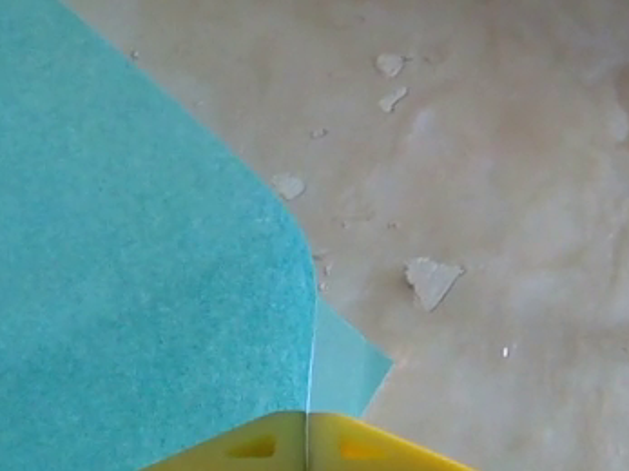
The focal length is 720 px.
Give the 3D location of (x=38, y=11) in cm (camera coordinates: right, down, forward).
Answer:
(-5.8, -4.7, 14.7)

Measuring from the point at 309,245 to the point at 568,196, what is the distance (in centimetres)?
8.6

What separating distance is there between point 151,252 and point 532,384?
0.103 metres

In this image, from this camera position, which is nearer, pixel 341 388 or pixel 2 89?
pixel 2 89

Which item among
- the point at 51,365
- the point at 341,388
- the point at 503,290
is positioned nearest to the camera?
the point at 51,365

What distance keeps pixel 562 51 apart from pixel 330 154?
3.72 inches

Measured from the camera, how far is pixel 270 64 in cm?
17.1

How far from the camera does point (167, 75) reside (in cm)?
15.8

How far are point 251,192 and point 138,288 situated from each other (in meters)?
0.033

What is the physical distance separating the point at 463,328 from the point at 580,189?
6.2 cm

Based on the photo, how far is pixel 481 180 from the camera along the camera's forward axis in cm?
19.2

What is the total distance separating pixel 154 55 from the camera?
15.8 cm

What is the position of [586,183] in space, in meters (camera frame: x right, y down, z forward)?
(0.080, -0.015, 0.210)

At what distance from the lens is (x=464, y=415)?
173 millimetres

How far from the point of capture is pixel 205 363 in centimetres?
14.4

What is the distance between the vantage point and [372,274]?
0.171 meters

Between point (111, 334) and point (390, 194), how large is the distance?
0.076 meters

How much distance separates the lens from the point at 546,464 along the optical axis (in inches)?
7.12

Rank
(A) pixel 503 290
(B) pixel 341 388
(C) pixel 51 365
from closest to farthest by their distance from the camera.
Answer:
(C) pixel 51 365 → (B) pixel 341 388 → (A) pixel 503 290

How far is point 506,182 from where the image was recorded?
19.6cm

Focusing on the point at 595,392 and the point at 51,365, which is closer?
the point at 51,365

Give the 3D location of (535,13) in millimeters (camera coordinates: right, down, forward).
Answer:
(68, -69, 218)

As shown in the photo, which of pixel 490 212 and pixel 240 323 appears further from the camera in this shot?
pixel 490 212
